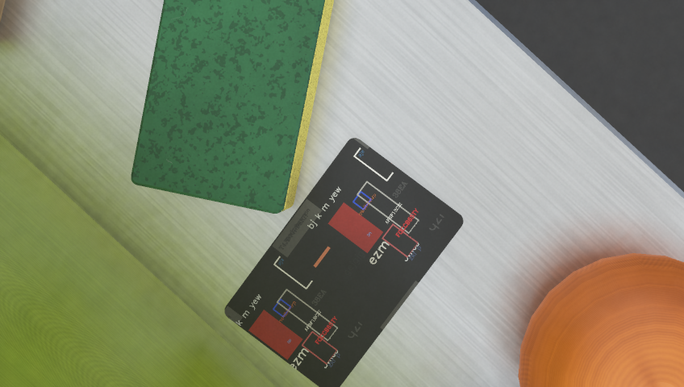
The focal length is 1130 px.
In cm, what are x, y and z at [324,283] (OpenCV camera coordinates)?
(-0.7, 3.5, 43.5)

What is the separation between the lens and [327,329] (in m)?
0.436

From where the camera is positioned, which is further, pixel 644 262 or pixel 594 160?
pixel 594 160

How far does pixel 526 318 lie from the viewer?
429mm

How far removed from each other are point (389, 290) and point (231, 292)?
6.1 cm

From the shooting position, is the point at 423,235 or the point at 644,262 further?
the point at 423,235

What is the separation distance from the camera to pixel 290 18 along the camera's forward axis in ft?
1.310

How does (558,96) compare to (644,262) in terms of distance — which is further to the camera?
(558,96)

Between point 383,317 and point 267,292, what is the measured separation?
0.150 ft

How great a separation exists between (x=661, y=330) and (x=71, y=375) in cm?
17.9

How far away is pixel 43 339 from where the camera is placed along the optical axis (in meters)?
0.316

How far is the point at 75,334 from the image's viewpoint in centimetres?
33.5

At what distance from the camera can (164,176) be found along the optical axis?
0.406m

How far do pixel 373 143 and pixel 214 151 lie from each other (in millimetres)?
64

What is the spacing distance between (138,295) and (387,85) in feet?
0.399

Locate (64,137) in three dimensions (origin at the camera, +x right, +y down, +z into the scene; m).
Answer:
(-0.108, -0.022, 0.442)

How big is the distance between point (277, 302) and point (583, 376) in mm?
130

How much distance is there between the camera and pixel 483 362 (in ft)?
1.416

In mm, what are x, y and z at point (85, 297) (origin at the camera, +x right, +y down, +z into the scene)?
(-83, 34, 366)

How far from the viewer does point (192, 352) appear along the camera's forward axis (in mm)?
399

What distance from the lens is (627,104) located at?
3.942 feet
